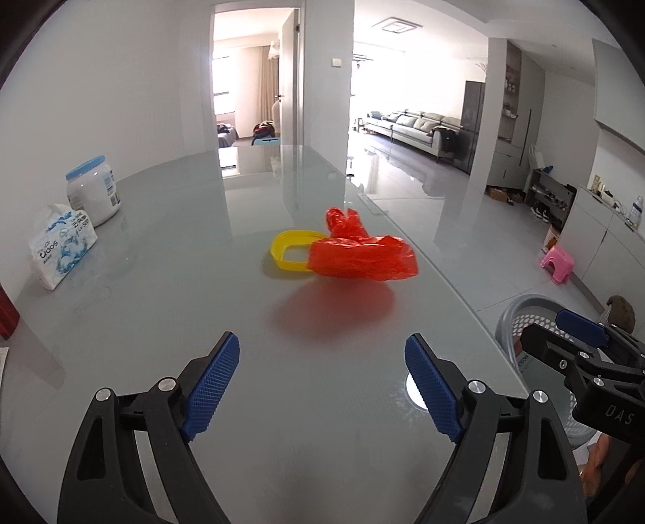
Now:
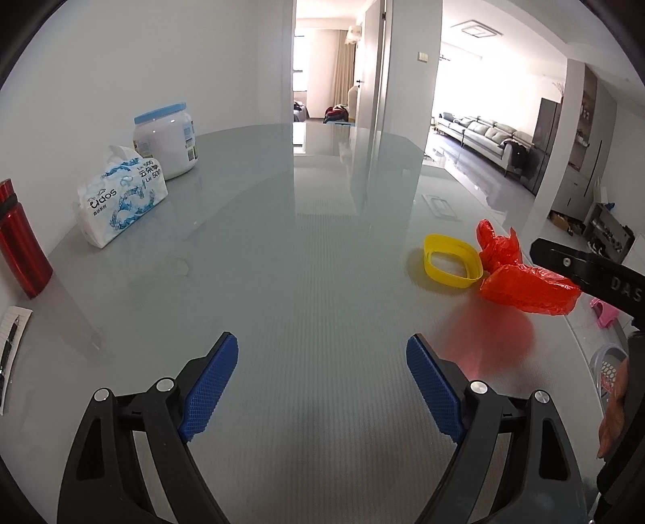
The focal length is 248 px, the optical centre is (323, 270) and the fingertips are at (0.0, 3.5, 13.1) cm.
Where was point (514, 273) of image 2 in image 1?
[327, 247]
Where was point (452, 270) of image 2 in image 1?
[303, 258]
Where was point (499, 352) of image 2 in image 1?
[343, 320]
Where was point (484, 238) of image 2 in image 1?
[329, 224]
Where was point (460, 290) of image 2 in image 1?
[309, 273]
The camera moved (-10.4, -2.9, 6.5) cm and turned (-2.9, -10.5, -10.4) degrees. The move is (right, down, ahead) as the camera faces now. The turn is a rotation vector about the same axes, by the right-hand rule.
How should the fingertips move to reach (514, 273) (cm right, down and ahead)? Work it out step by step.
Same point in image 1: (327, 247)
Lens distortion: too large to triangulate
Estimated depth ≈ 17.5 cm
Right of the camera ≈ 17.4 cm
Down from the camera ≈ 0.4 cm
Offset = (right, down, depth) − fingertips = (17.4, 0.4, 17.5) − (0.0, 3.5, 13.1) = (17.4, -3.1, 4.4) cm
Between the fingers? no
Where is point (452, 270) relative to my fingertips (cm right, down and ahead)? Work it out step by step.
Same point in image 1: (303, 258)
Lens distortion: too large to triangulate
Estimated depth ≈ 25.1 cm
Right of the camera ≈ 14.5 cm
Down from the camera ≈ 0.0 cm
Offset = (right, down, depth) − fingertips = (14.5, 0.0, 25.1) − (0.0, 3.5, 13.1) = (14.5, -3.5, 12.0) cm
Between the fingers? no
